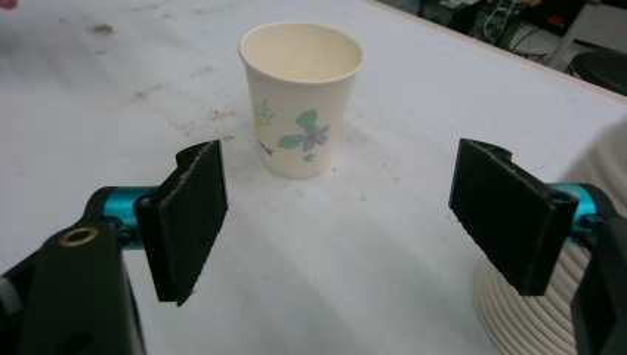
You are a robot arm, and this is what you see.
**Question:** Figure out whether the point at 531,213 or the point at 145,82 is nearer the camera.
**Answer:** the point at 531,213

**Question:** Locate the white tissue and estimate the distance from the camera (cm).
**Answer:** white tissue not found

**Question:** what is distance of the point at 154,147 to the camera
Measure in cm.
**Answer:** ~23.0 cm

